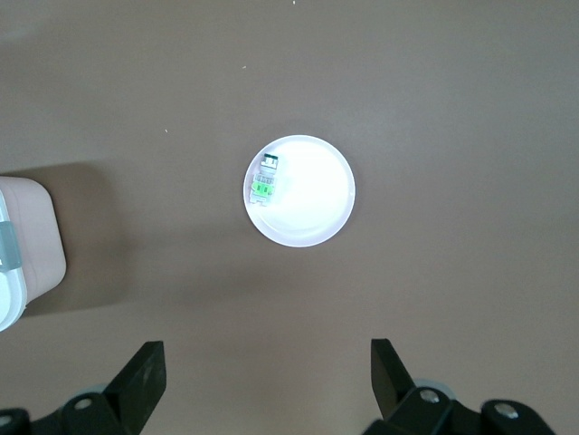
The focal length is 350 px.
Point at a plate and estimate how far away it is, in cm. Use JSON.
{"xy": [306, 206], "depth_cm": 59.6}
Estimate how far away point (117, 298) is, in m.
0.626
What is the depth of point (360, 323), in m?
0.621
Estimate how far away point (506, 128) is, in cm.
57.3
